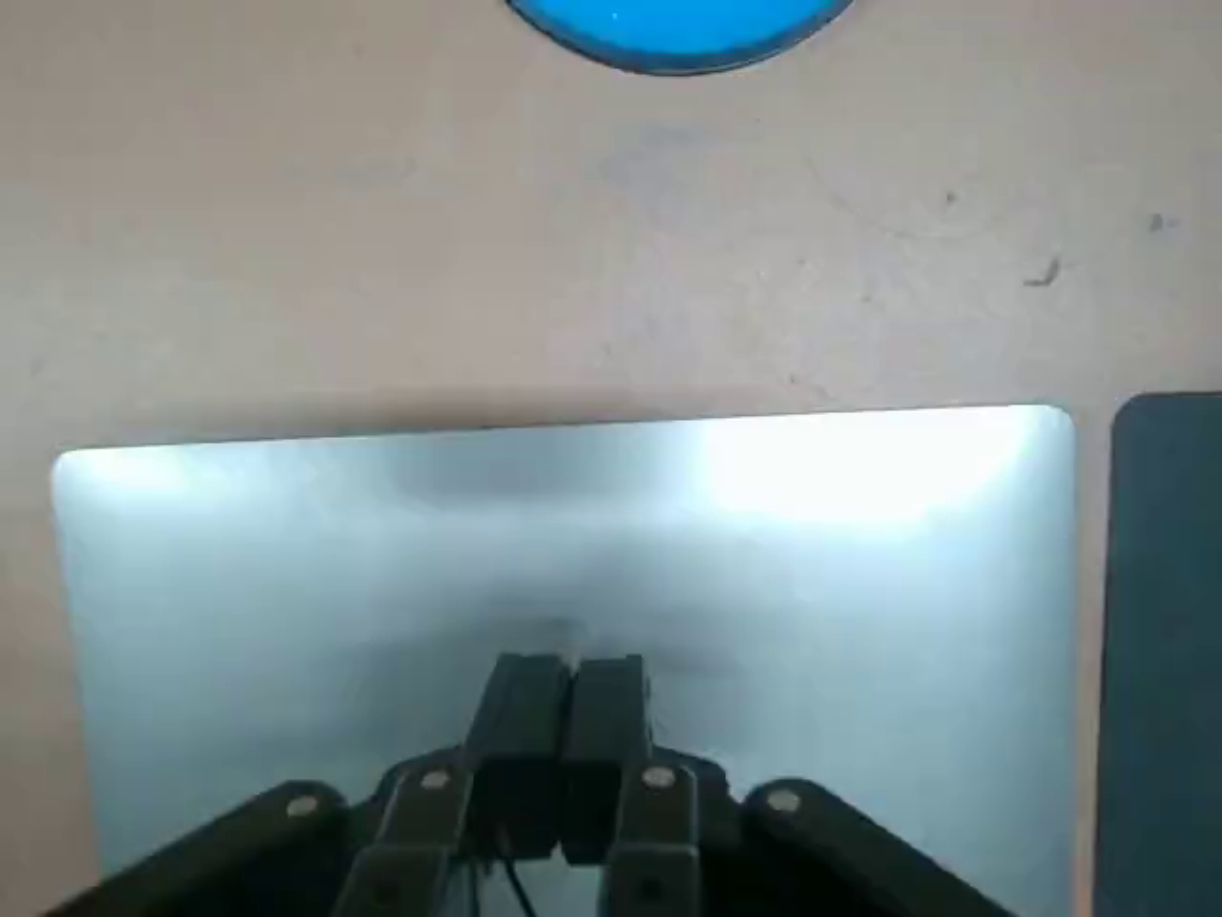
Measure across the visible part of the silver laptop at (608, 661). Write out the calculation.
Real size ≈ 31.1 cm
Edge pixels: (79, 661), (1074, 661)
Apparent size = 1074 − 79 = 995 px
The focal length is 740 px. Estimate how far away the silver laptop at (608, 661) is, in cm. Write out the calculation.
Distance = focal length × real size / apparent size = 740 × 31.1 / 995 = 23.1 cm
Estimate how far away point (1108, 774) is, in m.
0.232
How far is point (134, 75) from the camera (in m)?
0.220
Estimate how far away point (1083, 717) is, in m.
0.231
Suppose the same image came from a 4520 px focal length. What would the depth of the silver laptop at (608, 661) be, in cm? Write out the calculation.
Distance = focal length × real size / apparent size = 4520 × 31.1 / 995 = 141.3 cm
